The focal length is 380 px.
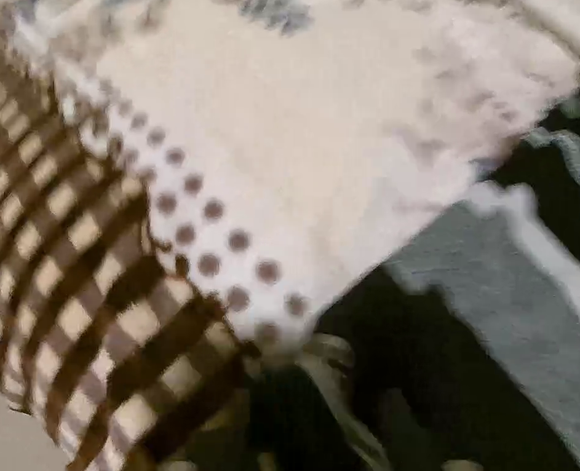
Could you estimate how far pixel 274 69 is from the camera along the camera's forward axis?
0.217 metres

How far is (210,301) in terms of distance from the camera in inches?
6.07

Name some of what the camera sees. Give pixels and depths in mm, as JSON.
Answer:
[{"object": "brown-and-cream checked hem", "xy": [86, 288], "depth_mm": 149}, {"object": "white garment", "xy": [288, 127], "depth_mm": 199}, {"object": "grey cloth", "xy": [528, 344], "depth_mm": 165}]

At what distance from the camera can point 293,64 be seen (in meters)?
0.221

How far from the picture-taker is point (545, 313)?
0.572ft

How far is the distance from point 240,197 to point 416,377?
115 millimetres

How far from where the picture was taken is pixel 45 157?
181 millimetres

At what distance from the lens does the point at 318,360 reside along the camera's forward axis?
13.8 centimetres

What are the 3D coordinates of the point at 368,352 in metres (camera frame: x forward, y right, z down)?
(0.153, 0.033, 0.050)

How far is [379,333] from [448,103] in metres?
0.169

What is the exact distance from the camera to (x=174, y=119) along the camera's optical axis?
192 mm

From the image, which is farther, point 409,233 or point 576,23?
point 576,23

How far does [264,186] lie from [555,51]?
0.397 meters

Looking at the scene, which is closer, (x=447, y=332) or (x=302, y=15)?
(x=447, y=332)

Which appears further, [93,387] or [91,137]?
[91,137]

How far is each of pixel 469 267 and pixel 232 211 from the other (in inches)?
4.81

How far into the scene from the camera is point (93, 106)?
0.200 meters

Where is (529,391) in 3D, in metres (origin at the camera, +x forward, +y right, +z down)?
(0.154, 0.125, 0.077)
